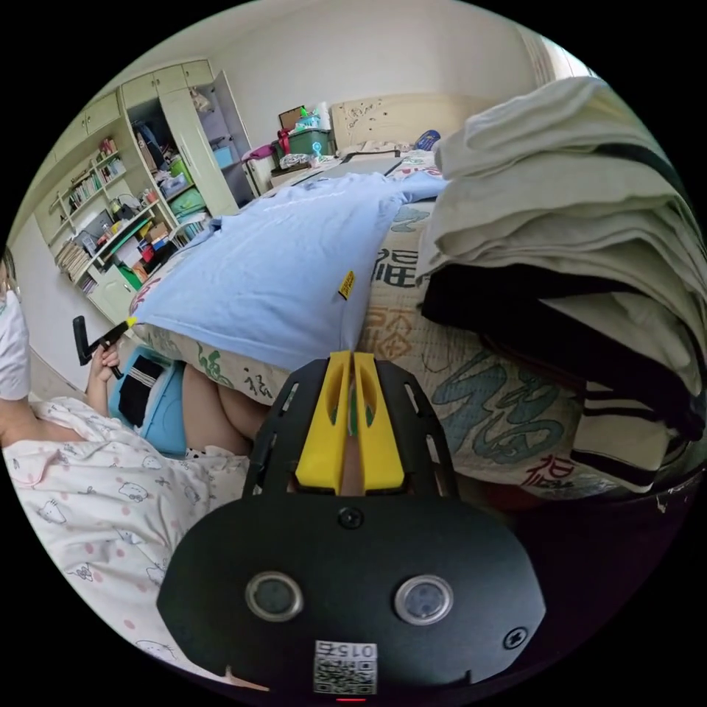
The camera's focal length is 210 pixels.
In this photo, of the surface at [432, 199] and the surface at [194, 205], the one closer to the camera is the surface at [432, 199].
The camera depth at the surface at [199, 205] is 197 centimetres.
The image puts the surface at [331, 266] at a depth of 35 centimetres.
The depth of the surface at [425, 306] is 21 centimetres.
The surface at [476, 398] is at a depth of 23 centimetres.
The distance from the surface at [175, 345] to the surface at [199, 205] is 308 centimetres.
